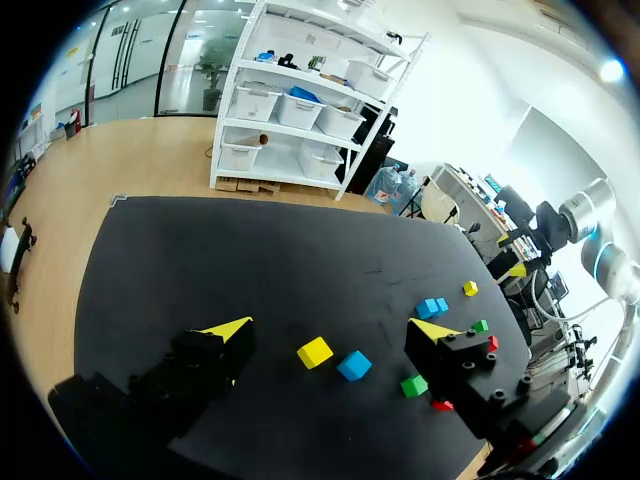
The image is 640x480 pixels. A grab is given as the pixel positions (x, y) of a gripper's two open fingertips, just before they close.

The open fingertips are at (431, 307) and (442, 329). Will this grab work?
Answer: No

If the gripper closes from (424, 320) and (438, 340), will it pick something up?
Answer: No

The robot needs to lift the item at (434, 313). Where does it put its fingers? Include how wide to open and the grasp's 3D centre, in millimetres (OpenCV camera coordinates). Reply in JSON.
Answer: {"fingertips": [[431, 294], [441, 325]], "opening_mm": 79, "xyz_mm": [234, 143, 404]}

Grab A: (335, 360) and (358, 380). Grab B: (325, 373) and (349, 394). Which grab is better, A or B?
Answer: A

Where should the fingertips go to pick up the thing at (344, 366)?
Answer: [[337, 353], [362, 380]]

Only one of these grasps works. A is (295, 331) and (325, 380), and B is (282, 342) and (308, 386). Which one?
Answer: A

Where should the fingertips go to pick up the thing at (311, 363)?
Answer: [[304, 338], [320, 371]]

